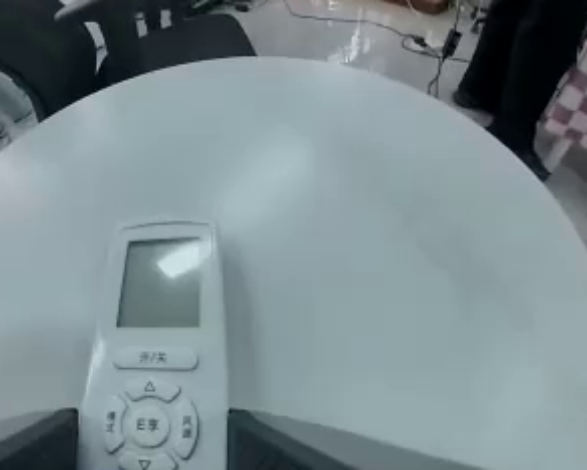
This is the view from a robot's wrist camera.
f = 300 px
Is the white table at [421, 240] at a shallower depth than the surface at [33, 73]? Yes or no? yes
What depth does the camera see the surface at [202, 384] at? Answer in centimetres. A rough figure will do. 9 centimetres
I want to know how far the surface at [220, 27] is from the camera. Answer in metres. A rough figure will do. 0.84 metres
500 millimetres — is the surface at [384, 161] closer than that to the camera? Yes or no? yes
